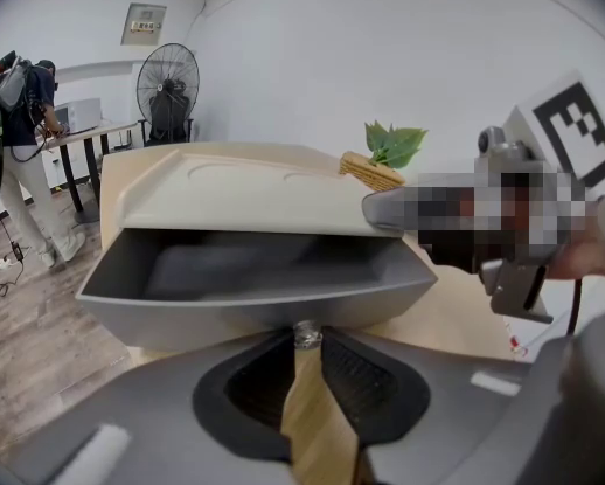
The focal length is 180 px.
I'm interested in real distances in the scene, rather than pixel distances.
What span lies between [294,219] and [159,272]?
128mm

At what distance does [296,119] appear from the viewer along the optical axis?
1.005m

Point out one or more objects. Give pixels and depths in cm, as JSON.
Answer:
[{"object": "small metal knob", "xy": [306, 334], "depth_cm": 10.3}, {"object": "lid", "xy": [238, 187], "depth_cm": 14.9}, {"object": "drawer", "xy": [251, 279], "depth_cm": 14.3}]

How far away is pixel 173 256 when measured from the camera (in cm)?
14.0

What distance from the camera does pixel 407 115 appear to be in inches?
25.47

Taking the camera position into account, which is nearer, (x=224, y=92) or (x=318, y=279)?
(x=318, y=279)

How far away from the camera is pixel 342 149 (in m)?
0.905

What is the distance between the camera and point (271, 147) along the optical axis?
702mm

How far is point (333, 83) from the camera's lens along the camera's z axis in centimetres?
77.8

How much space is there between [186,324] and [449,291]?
0.345 meters

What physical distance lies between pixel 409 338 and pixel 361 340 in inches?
4.80

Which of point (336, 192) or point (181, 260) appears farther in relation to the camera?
point (336, 192)

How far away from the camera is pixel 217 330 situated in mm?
95

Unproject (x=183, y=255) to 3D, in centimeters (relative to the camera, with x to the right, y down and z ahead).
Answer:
(-10.9, 1.2, 14.3)

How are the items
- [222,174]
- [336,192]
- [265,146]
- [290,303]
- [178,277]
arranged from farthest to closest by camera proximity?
[265,146] > [336,192] > [222,174] > [178,277] > [290,303]

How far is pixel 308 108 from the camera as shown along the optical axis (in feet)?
3.028

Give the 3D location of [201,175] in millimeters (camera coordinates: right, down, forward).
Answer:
(-97, -65, 150)

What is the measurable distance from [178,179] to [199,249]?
0.068 metres
